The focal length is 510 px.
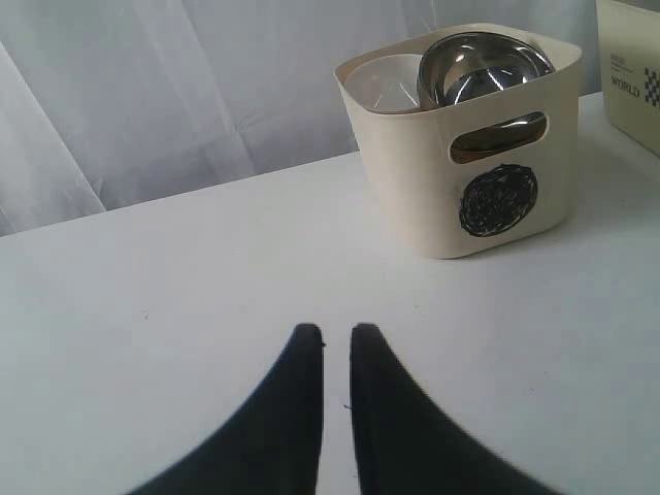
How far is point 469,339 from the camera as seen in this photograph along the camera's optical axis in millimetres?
363

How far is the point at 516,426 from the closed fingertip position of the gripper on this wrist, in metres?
0.22

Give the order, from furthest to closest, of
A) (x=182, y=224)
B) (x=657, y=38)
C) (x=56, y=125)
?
(x=56, y=125), (x=182, y=224), (x=657, y=38)

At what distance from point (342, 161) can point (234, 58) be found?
207 mm

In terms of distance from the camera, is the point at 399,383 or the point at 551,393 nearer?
the point at 399,383

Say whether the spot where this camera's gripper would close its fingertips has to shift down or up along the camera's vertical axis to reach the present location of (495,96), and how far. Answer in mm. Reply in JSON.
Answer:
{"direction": "up", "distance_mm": 124}

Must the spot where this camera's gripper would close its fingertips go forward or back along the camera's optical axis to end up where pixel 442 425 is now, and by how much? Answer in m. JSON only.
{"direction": "back", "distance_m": 0.043}

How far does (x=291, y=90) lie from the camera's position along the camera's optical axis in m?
0.73

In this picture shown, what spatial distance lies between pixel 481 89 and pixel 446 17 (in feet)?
0.94

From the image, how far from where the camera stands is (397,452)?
0.08 m

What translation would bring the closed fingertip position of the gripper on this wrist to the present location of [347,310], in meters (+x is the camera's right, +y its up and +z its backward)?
(0.014, -0.040, -0.305)

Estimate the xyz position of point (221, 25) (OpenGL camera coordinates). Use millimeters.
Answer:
(-144, 267, -685)

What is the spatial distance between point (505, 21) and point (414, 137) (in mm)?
418

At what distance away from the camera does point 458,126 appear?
0.38m

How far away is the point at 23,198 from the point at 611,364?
0.83 metres

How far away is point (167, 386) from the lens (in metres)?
0.40

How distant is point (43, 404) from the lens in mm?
414

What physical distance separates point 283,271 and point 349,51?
1.184 ft

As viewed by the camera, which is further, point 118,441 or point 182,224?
point 182,224

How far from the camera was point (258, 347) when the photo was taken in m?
0.41

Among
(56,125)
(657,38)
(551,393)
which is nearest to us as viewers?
(551,393)

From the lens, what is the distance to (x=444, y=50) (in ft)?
1.49

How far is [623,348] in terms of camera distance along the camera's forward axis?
0.32 meters

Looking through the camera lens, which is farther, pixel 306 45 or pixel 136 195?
pixel 136 195

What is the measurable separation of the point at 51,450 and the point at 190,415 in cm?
10.4

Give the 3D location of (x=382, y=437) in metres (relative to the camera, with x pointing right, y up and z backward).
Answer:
(0.010, -0.040, -0.095)

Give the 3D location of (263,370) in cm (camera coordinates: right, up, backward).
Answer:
(-1.2, -2.7, -9.2)
